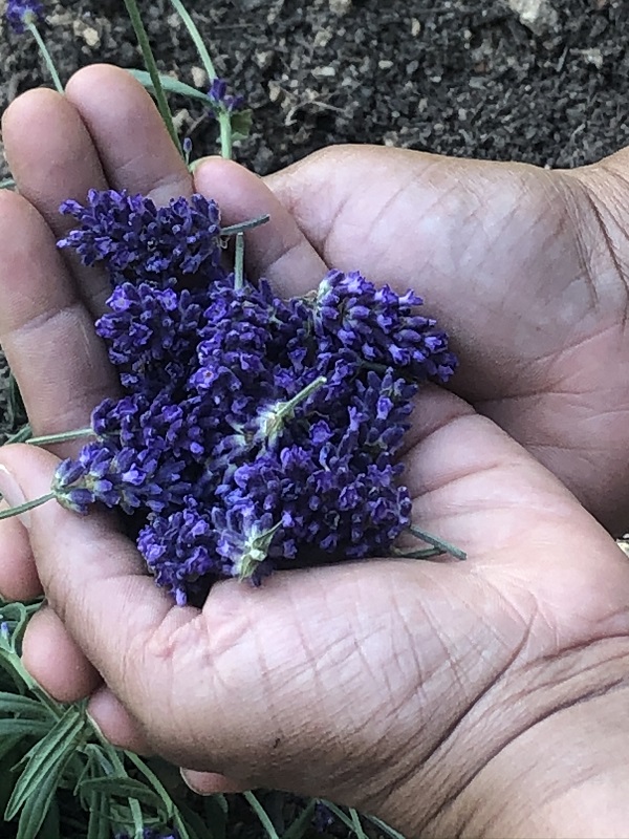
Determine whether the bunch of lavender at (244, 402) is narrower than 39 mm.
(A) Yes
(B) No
B
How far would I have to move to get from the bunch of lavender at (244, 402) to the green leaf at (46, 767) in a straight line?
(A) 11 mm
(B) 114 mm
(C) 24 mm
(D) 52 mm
B
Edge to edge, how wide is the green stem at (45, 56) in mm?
2 mm.
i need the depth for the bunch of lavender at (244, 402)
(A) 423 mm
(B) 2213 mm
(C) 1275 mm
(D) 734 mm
A
